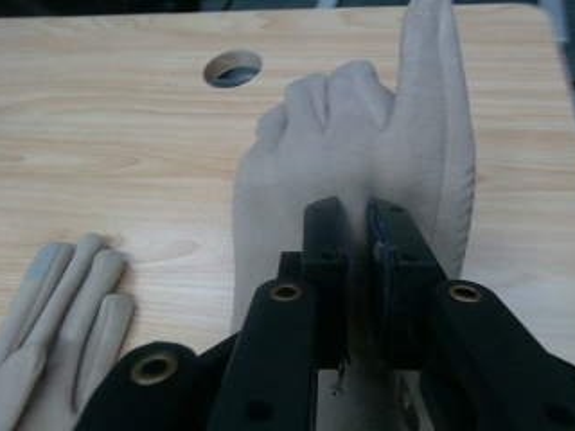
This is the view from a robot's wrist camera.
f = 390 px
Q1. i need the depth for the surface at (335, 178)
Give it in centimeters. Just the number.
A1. 10.6

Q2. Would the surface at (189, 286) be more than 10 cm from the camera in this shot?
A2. Yes.

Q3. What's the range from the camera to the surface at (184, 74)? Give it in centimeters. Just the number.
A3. 33.3

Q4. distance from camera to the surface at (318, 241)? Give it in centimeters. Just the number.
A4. 8.1

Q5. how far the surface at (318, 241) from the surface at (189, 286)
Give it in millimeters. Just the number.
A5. 157

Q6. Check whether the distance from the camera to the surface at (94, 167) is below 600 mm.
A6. Yes.

